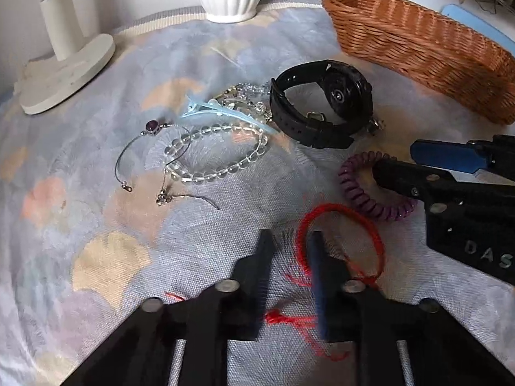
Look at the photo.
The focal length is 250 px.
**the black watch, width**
7 centimetres

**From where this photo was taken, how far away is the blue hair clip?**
18 centimetres

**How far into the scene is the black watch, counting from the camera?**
15 centimetres

